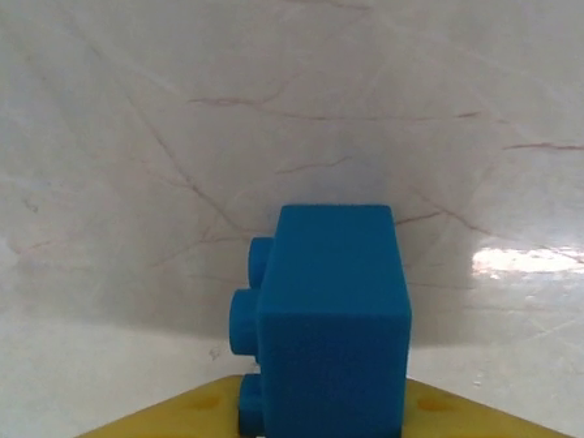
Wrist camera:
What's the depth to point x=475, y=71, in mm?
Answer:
Estimated at 78 millimetres.
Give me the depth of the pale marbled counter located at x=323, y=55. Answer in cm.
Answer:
The pale marbled counter located at x=323, y=55 sits about 8.0 centimetres away.
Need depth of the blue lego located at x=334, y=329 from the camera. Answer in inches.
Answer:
The depth is 2.6 inches.
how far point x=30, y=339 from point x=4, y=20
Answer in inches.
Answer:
About 2.6 inches apart.
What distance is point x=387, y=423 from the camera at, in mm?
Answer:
About 71 millimetres from the camera.
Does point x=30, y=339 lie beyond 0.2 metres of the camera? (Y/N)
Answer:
N
